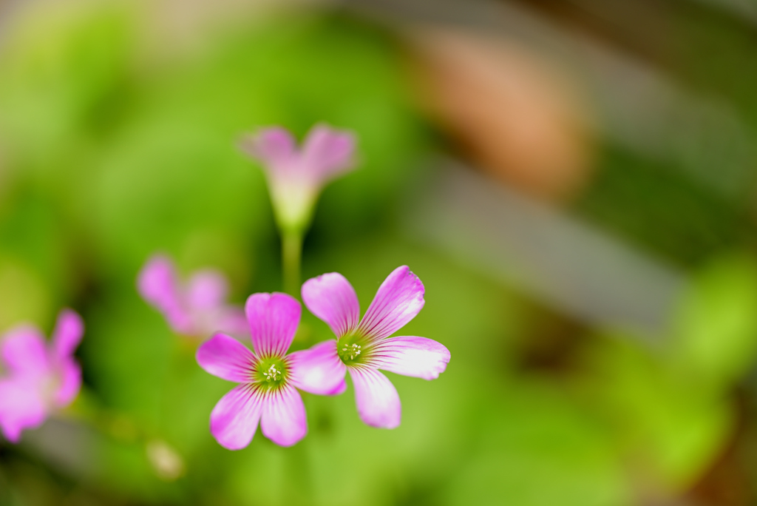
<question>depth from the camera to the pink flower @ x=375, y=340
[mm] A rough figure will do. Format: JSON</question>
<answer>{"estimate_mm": 97}</answer>
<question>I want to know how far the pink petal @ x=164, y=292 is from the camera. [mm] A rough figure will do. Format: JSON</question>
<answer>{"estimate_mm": 112}</answer>
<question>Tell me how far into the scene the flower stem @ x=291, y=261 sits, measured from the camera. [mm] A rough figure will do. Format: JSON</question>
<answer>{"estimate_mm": 120}</answer>
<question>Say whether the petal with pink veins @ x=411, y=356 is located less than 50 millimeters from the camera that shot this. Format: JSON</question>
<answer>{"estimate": false}</answer>
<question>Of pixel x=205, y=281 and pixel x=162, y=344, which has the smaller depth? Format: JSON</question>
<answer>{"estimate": "pixel x=205, y=281"}</answer>
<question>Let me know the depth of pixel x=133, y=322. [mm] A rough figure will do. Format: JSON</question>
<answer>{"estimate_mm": 166}</answer>
